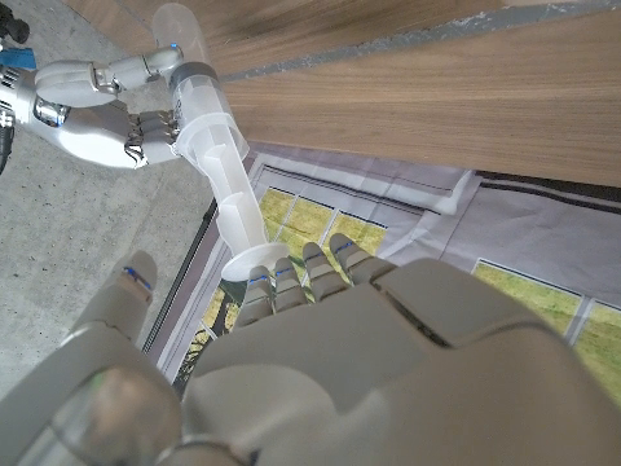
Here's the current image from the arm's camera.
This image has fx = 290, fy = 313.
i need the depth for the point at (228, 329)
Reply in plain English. The point at (228, 329) lies at roughly 28.0in from the camera.
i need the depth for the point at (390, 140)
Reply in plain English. The point at (390, 140) lies at roughly 21.4in from the camera.
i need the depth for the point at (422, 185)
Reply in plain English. The point at (422, 185) lies at roughly 21.7in from the camera.
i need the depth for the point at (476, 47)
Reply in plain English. The point at (476, 47) lies at roughly 12.0in from the camera.
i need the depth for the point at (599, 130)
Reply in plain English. The point at (599, 130) lies at roughly 13.3in from the camera.
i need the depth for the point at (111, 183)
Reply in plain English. The point at (111, 183) lies at roughly 29.8in from the camera.
